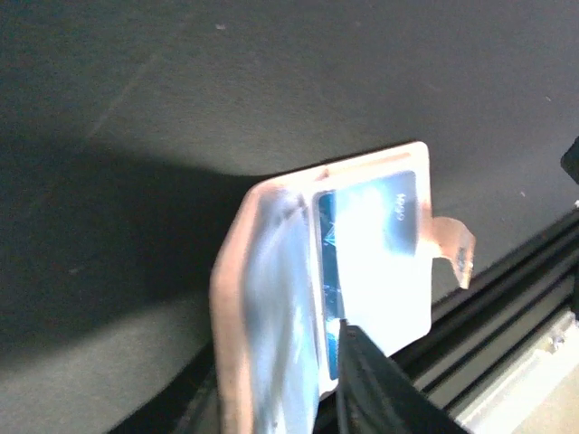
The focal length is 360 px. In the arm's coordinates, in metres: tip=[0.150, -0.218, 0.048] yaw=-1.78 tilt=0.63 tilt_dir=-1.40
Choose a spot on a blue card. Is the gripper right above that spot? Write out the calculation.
Blue card: pixel (327, 237)
Going straight down, the gripper lands at: (287, 337)
Error right in the picture ≈ 0.037 m
Error up in the picture ≈ 0.016 m
Picture right, in the arm's axes = (cos(yaw), sin(yaw)) = (cos(-1.78), sin(-1.78)) = (-0.208, -0.978)
Picture up, in the arm's axes = (-sin(yaw), cos(yaw)) = (0.978, -0.208)
Move = error right × picture right + error up × picture up = 0.037 × (-0.208, -0.978) + 0.016 × (0.978, -0.208) = (0.008, -0.040) m
Target = tip + move = (0.150, -0.218) + (0.008, -0.040) = (0.158, -0.258) m
Length of the move = √(0.008² + (-0.040)²) = 0.041 m
Lined up (within 0.02 m)? 0.041 ≥ 0.02, so no
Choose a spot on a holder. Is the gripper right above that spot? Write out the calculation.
Holder: pixel (272, 299)
Going straight down, the gripper lands at: (287, 337)
Error right in the picture ≈ -0.003 m
Error up in the picture ≈ 0.012 m
Picture right, in the arm's axes = (cos(yaw), sin(yaw)) = (cos(-1.78), sin(-1.78)) = (-0.208, -0.978)
Picture up, in the arm's axes = (-sin(yaw), cos(yaw)) = (0.978, -0.208)
Move = error right × picture right + error up × picture up = -0.003 × (-0.208, -0.978) + 0.012 × (0.978, -0.208) = (0.012, 0.000) m
Target = tip + move = (0.150, -0.218) + (0.012, 0.000) = (0.162, -0.218) m
Length of the move = √(0.012² + 0.000²) = 0.012 m
Lined up (within 0.02 m)? 0.012 < 0.02, so yes
